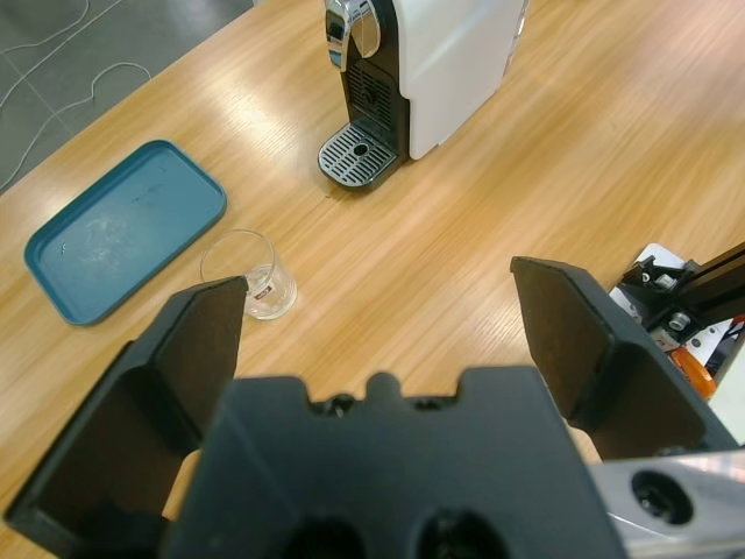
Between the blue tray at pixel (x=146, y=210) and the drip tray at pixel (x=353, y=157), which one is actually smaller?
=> drip tray
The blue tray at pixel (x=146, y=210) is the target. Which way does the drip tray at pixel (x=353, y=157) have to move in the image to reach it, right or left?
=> left
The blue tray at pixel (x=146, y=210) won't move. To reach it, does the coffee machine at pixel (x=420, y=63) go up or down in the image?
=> down
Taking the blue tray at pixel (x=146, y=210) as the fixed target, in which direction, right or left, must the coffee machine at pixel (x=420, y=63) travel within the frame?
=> left
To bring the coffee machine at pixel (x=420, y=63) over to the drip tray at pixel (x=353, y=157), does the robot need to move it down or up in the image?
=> down
